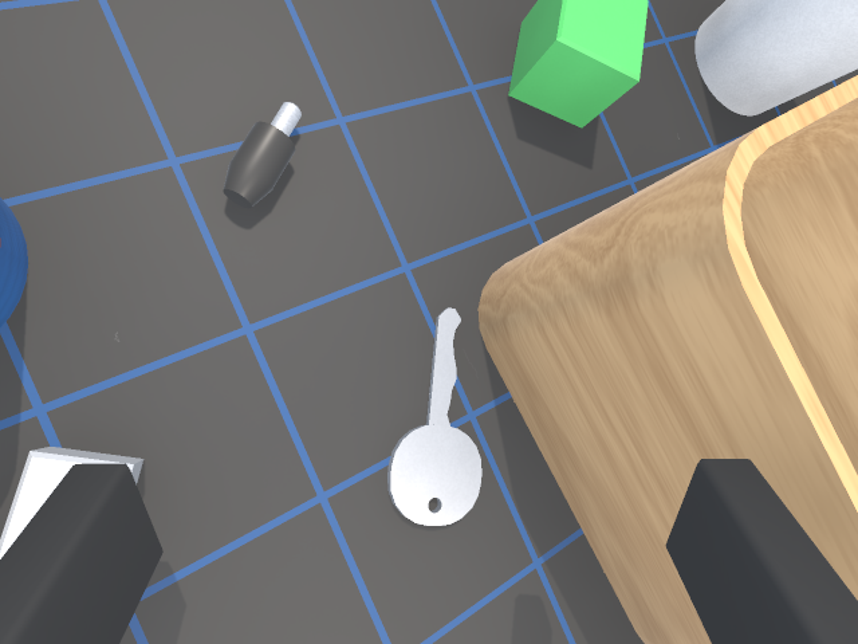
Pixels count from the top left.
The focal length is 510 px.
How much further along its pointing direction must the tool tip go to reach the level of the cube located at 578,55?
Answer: Roughly 110 mm.
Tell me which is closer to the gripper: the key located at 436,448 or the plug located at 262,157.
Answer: The key.
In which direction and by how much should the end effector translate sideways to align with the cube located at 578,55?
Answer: Right: 48 mm.
